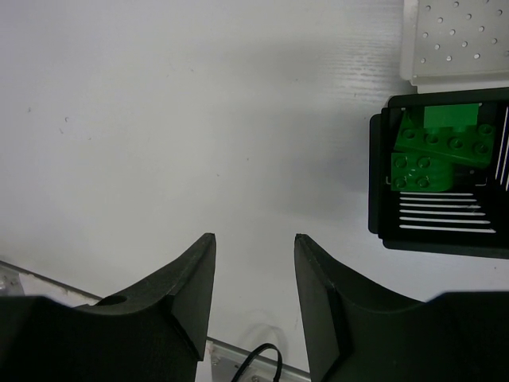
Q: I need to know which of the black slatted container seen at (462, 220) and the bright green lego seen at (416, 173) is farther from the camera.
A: The bright green lego
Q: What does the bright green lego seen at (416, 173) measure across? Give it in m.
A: 0.029 m
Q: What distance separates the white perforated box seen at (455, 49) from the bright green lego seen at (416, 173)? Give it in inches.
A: 3.6 in
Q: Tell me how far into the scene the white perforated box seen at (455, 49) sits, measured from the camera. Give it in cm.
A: 22.1 cm
